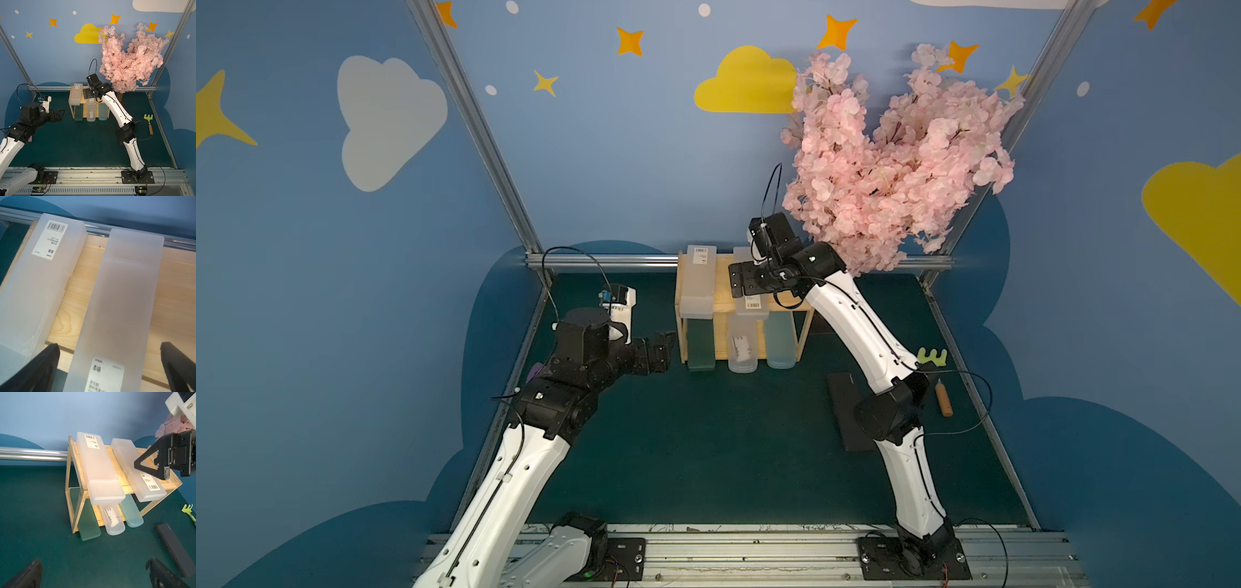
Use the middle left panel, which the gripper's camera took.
| L/R offset to the frosted case at (x=125, y=297) | Right by 21mm |
| axial distance tip to the frosted case at (x=125, y=297) | 52mm |
